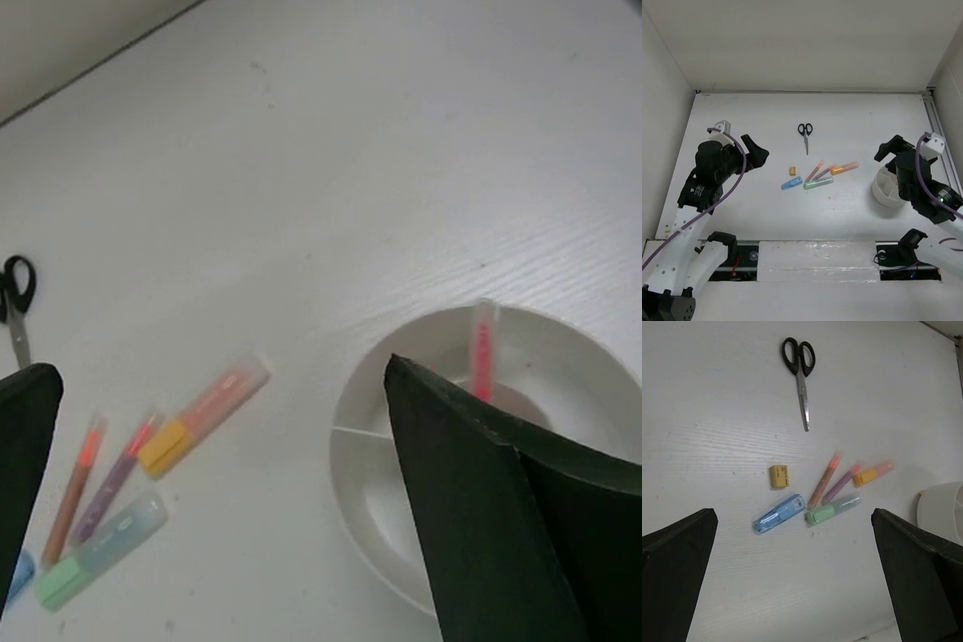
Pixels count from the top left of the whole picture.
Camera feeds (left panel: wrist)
[INFO] the red pen at pixel column 485, row 353 left or right of hand: right
[INFO] forward reach from the fingertips to the red pen at pixel column 485, row 353: 7.3 cm
